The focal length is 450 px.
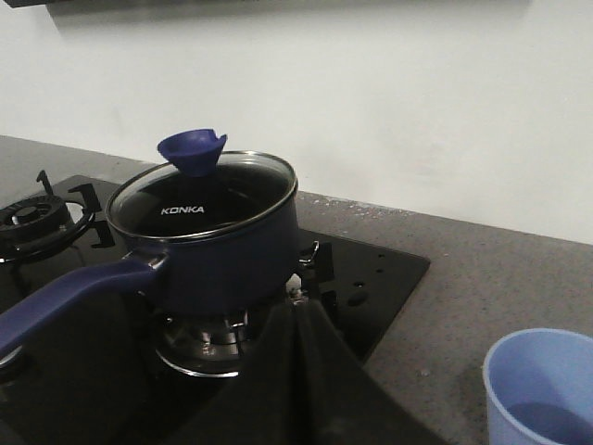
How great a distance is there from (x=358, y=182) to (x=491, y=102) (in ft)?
0.690

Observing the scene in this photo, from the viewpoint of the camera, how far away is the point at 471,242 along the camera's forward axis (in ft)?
1.757

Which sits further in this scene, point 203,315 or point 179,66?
point 179,66

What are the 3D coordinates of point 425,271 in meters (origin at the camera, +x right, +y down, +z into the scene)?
(0.137, 0.064, 0.497)

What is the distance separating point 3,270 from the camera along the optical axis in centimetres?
60.6

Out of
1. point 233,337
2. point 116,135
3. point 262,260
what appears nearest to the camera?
point 262,260

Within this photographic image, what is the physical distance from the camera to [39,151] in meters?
1.038

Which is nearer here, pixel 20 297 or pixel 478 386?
pixel 478 386

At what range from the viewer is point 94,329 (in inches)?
19.10

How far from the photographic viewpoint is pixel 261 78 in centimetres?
63.9

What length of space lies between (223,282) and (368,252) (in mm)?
224

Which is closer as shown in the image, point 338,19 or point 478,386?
point 478,386

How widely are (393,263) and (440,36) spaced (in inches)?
9.77

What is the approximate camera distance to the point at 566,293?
44.4cm

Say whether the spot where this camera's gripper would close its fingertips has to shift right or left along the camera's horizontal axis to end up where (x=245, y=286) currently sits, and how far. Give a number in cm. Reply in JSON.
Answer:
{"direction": "left", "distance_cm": 4.5}

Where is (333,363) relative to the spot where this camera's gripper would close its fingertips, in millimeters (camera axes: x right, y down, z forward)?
(5, -4, -34)

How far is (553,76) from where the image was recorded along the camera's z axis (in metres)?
0.441

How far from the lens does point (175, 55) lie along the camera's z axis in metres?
0.708

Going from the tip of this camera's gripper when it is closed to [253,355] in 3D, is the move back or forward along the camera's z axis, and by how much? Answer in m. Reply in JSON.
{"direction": "back", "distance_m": 0.031}

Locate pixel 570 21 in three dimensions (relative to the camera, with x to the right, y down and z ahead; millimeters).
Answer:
(244, -172, 412)

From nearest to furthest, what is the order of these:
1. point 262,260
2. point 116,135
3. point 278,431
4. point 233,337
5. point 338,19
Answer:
point 278,431 < point 262,260 < point 233,337 < point 338,19 < point 116,135

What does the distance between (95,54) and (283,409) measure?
0.886 m

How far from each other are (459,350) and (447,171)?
233 mm

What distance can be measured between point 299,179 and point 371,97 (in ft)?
0.612

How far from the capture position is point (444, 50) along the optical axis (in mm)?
486

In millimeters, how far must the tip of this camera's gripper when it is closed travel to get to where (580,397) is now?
243

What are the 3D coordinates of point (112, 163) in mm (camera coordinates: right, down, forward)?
(-372, -98, 904)
